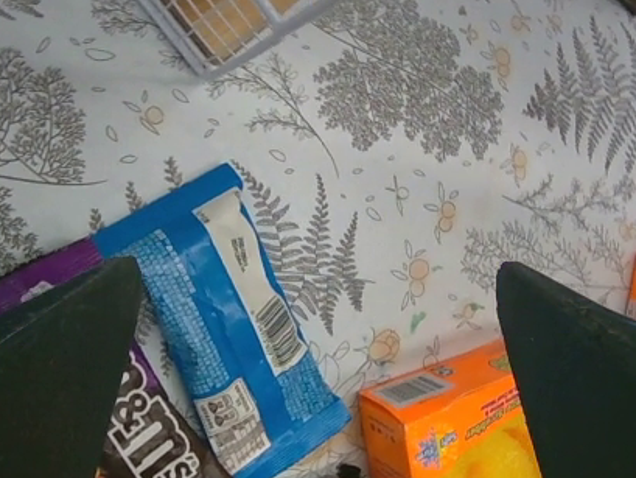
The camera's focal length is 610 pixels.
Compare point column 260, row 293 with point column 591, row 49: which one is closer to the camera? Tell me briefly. Point column 260, row 293.
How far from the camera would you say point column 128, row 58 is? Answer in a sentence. The depth is 24.7 centimetres.
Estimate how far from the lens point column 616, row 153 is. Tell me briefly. Somewhere near 39.4 centimetres.
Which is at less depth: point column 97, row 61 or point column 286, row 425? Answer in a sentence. It looks like point column 97, row 61 is nearer.
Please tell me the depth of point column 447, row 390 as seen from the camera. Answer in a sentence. Point column 447, row 390 sits about 29.7 centimetres away.
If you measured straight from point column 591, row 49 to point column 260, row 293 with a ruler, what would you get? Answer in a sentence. The distance is about 27.0 centimetres.
